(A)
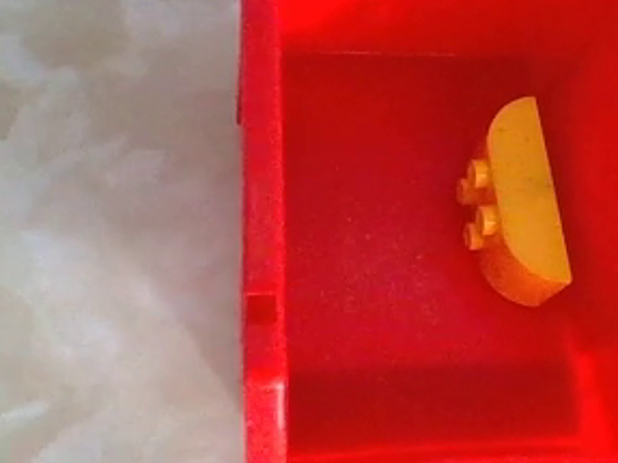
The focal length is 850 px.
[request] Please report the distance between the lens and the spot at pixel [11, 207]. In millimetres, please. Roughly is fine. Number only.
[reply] 284
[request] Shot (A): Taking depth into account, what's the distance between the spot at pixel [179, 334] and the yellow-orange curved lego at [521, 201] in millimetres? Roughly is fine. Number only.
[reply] 117
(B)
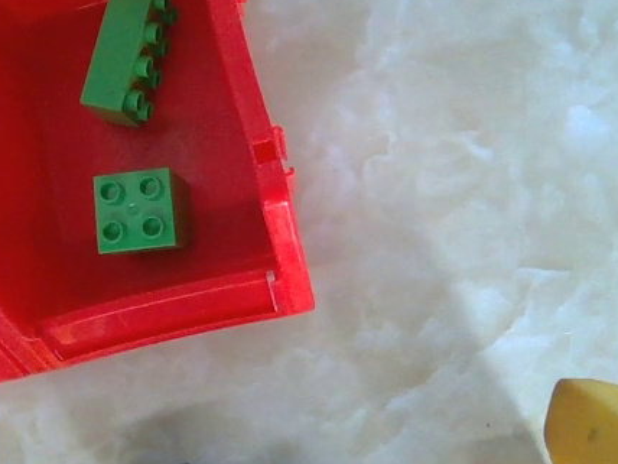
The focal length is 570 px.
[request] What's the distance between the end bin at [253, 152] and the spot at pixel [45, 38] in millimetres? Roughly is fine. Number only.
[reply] 156
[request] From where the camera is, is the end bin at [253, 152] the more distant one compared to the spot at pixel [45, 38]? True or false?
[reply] False
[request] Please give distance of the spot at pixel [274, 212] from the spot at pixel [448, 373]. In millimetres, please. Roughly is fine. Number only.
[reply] 121
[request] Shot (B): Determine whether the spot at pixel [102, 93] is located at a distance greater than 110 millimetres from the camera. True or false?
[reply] True
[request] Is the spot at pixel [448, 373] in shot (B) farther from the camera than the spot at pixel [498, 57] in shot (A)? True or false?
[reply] False
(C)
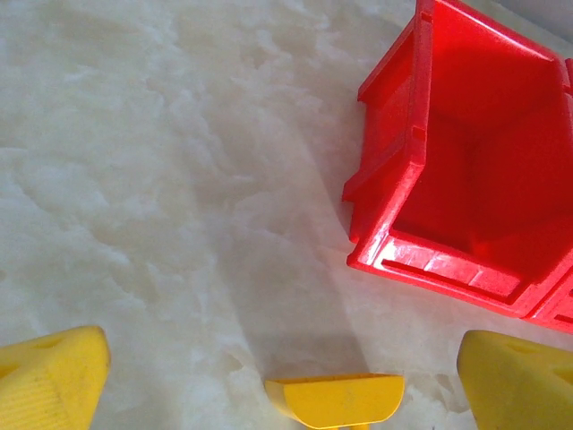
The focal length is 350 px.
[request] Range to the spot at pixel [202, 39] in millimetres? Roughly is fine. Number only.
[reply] 252
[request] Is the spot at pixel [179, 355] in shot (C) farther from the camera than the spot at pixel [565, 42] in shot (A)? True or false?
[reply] False
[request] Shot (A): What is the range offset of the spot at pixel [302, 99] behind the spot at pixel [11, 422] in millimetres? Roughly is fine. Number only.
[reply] 40
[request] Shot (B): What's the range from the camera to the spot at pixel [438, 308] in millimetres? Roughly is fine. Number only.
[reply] 261
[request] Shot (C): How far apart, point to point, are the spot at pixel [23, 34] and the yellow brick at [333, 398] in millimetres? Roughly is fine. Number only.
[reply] 269
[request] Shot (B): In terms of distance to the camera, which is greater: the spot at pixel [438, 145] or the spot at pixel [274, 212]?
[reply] spot at pixel [438, 145]
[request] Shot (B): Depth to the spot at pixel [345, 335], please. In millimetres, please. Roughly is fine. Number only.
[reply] 260
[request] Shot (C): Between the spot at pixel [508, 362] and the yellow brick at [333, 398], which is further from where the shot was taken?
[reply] yellow brick at [333, 398]
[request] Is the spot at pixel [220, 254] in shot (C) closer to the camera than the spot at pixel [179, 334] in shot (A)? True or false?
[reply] True
